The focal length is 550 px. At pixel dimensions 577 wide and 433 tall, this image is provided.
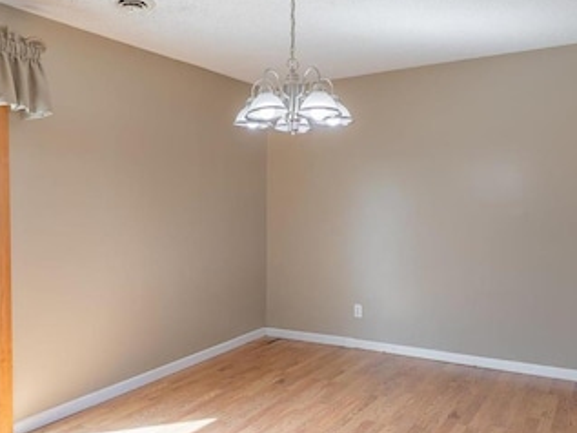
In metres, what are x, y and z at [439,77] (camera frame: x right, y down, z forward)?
(1.23, -1.15, 4.56)

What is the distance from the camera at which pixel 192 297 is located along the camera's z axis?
452 centimetres

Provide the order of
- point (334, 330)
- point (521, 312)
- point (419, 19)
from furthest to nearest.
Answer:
1. point (334, 330)
2. point (521, 312)
3. point (419, 19)

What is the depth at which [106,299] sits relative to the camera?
12.2 ft

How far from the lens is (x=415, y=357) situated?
475 centimetres

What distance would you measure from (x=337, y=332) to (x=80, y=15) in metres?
3.42

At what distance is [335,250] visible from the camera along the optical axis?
16.8ft

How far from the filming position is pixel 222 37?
372 centimetres

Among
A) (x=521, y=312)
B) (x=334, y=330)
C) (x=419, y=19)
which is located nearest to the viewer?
(x=419, y=19)

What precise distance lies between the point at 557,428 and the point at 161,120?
3.30 meters

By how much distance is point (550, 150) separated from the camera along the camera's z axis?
4192 mm

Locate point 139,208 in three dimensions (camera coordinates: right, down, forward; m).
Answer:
(-1.09, -0.06, 3.99)

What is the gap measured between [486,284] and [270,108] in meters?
2.80

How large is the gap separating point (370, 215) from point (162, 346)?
6.77 ft

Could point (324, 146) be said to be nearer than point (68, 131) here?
No

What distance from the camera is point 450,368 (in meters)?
4.48

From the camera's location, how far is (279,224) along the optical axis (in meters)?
5.39

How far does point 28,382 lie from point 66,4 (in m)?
2.20

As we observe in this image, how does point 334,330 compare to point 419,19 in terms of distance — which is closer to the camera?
point 419,19

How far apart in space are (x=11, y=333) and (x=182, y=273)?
4.97 feet

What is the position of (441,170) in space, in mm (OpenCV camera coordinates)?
(1236, -386, 4581)

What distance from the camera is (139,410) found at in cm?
359

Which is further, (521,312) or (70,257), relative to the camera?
(521,312)
